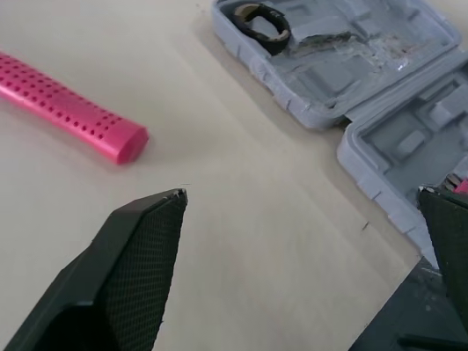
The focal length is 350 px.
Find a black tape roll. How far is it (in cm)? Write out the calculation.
Pixel: (243, 16)
Opposite edges: (239, 6), (288, 42)
Size in pixels = √((288 − 239)² + (42 − 6)²) = 61 px
Real size ≈ 4.4 cm
Depth = focal length × real size / size in pixels = 350 × 4.4 / 61 = 25.2 cm
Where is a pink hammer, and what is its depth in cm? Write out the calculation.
Pixel: (117, 137)
Opposite edges: (55, 125), (73, 92)
Size in pixels = √((73 − 55)² + (125 − 92)²) = 38 px
Real size ≈ 1.9 cm
Depth = focal length × real size / size in pixels = 350 × 1.9 / 38 = 17.5 cm
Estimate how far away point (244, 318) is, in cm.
15.3
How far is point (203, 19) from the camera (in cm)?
25.2
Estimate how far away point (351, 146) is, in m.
0.194
